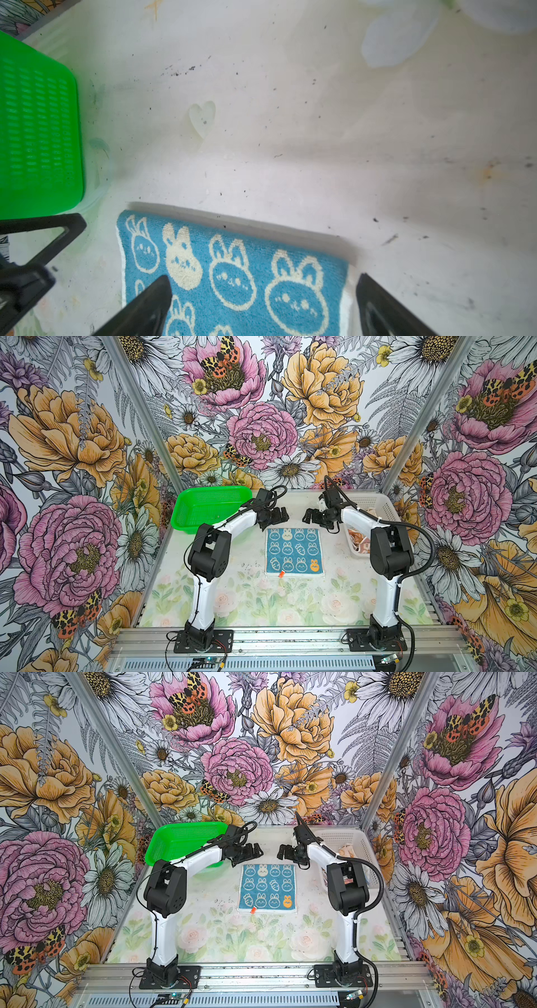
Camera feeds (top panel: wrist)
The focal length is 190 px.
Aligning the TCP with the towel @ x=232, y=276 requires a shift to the left.
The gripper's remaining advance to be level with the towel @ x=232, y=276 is 2.1 in.
